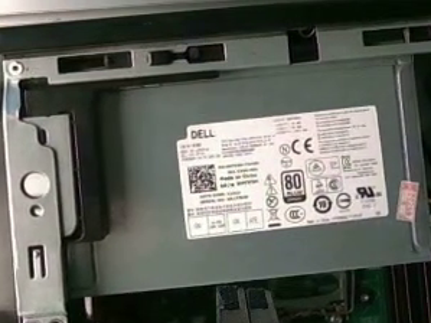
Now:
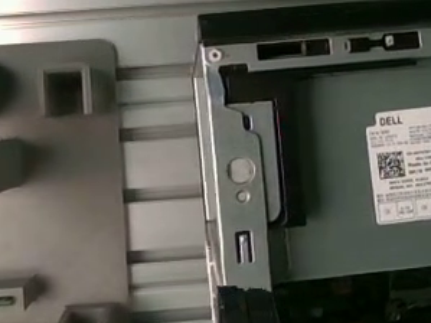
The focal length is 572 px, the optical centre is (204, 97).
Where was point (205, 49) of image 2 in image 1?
[6, 62]
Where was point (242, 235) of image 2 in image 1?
[36, 250]
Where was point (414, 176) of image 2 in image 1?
[226, 190]
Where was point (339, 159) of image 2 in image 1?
[148, 172]
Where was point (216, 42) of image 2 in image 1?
[16, 55]
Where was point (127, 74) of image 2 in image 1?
hidden
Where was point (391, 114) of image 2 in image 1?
[203, 127]
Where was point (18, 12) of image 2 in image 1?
out of view
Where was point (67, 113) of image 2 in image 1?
out of view
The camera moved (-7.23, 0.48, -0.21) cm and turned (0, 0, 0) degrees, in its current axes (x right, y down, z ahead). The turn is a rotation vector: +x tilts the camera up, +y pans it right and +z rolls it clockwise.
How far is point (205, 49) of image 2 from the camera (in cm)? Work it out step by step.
Match in image 1: (6, 62)
Lens distortion: small
With the camera's turn undone = (6, 62) rotated by (0, 0, 0) degrees = (6, 62)
Parallax in x = 6 - 205 = -199 px
Pixels from centre = 6 - 204 = -198 px
Depth = (focal length × move right - pixels from centre × move ahead) / parallax = (572 × (-7.23) - (-198) × (-0.21)) / (-199) = (-4135.56 - 41.58) / (-199) = -4177.14 / (-199) = 21.0 cm
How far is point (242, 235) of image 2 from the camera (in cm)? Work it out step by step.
Match in image 1: (36, 250)
Lens distortion: small
With the camera's turn undone = (36, 250) rotated by (0, 0, 0) degrees = (36, 250)
Parallax in x = 36 - 242 = -206 px
Pixels from centre = 36 - 204 = -168 px
Depth = (focal length × move right - pixels from centre × move ahead) / parallax = (572 × (-7.23) - (-168) × (-0.21)) / (-206) = (-4135.56 - 35.28) / (-206) = -4170.84 / (-206) = 20.2 cm
